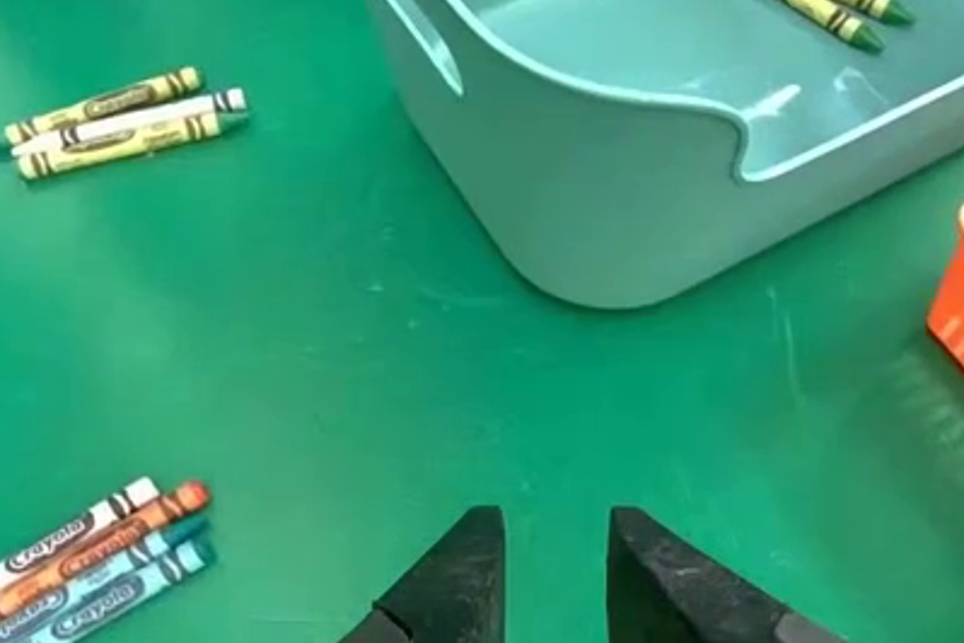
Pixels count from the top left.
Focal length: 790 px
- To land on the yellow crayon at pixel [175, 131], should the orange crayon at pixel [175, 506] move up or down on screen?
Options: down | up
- up
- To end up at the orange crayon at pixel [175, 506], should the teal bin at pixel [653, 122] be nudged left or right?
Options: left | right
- left
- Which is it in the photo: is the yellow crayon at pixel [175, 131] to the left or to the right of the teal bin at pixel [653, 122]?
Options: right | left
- left
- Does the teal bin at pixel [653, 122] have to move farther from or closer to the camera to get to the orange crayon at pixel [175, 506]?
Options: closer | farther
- farther
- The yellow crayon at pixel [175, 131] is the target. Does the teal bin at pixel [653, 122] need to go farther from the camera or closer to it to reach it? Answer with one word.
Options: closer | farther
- farther
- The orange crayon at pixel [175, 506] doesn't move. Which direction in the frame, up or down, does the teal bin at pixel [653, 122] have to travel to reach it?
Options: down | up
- down
